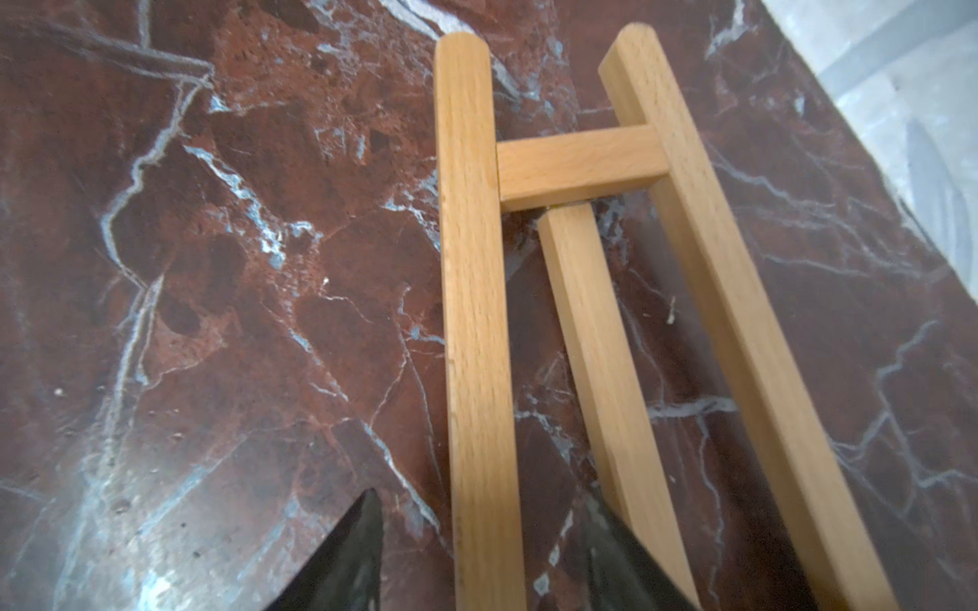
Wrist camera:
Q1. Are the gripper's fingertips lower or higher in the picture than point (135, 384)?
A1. lower

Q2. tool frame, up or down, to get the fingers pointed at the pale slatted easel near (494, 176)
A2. up

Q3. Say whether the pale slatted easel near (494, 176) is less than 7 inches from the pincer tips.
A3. yep

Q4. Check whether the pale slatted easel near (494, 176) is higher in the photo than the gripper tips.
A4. yep

